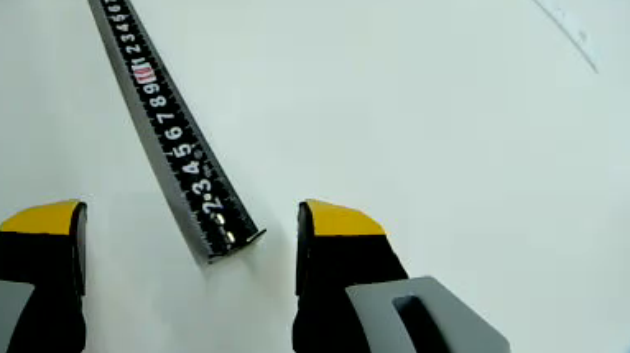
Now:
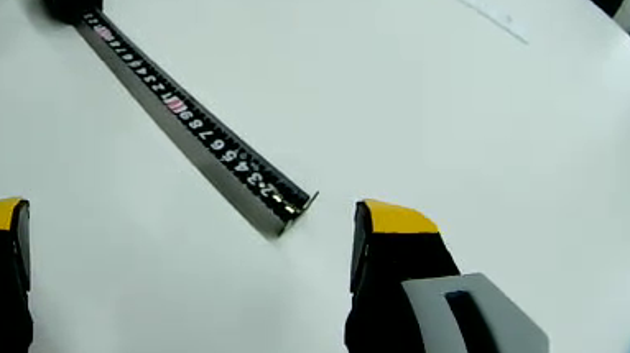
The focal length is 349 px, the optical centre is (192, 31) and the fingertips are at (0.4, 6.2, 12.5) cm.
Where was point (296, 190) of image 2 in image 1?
[245, 215]
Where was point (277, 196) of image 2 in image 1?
[221, 215]
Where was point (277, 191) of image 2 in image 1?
[223, 209]
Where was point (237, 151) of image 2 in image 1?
[193, 147]
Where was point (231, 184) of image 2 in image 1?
[172, 188]
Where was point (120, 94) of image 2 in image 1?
[101, 54]
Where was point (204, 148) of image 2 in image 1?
[155, 135]
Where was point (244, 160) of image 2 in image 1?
[197, 159]
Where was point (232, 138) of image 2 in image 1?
[192, 129]
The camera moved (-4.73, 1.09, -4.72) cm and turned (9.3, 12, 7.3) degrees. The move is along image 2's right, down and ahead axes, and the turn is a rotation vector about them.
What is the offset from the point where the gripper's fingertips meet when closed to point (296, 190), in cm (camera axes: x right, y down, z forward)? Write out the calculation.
Match in image 1: (245, 215)
Lens distortion: large, but it has little effect on this depth
Corrected for the turn = (245, 215) rotated by (-9.3, -12, -7.3) degrees = (202, 286)
Parallax in y = 286 - 190 = 96 px
Pixels from centre = 286 - 31 = 255 px
Depth = (focal length * move down - pixels from centre * move ahead) / parallax = (349 * 1.09 - 255 * (-4.72)) / 96 = (380.41 - (-1203.6)) / 96 = 1584.01 / 96 = 16.5 cm
Right of the camera ≈ 5.5 cm
Down from the camera ≈ 8.4 cm
From the fingertips = (right, down, depth) - fingertips = (5.5, 8.4, 16.5) - (0.4, 6.2, 12.5) = (5.1, 2.2, 4.0) cm
Is that point where the fingertips would close? no
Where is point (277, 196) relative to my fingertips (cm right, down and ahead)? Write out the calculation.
Match in image 1: (221, 215)
Lens distortion: large, but it has little effect on this depth
Corrected for the turn = (221, 215) rotated by (-9.3, -12, -7.3) degrees = (176, 293)
Parallax in x = 176 - 277 = -101 px
Pixels from centre = 176 - 192 = -16 px
Depth = (focal length * move right - pixels from centre * move ahead) / parallax = (349 * (-4.73) - (-16) * (-4.72)) / (-101) = (-1650.77 - 75.52) / (-101) = -1726.29 / (-101) = 17.1 cm
Right of the camera ≈ 4.6 cm
Down from the camera ≈ 9.0 cm
From the fingertips = (right, down, depth) - fingertips = (4.6, 9.0, 17.1) - (0.4, 6.2, 12.5) = (4.2, 2.8, 4.6) cm
Is that point where the fingertips would close? no
